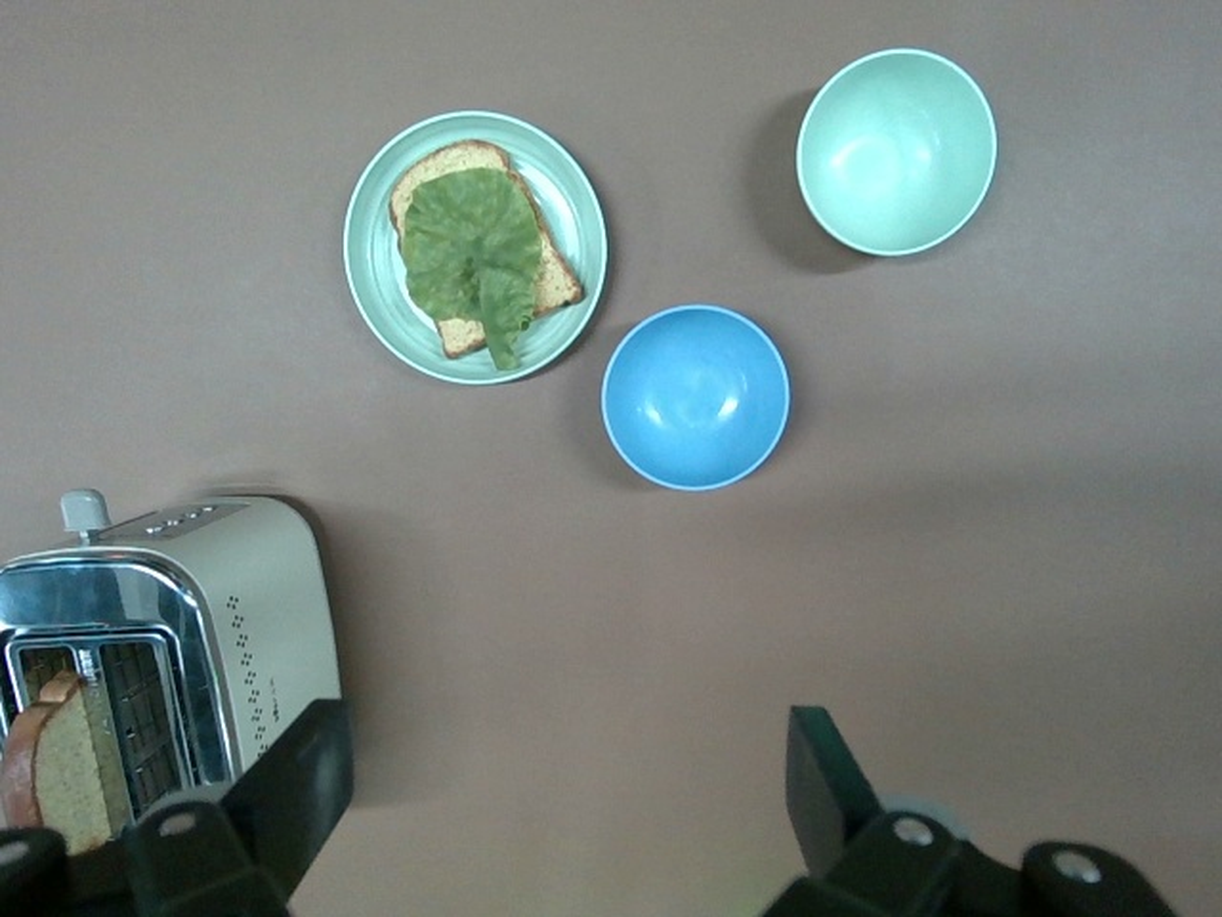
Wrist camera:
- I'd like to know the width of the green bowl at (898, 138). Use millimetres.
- 134 mm.
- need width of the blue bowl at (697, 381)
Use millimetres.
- 136 mm.
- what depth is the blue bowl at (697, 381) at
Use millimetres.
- 584 mm.
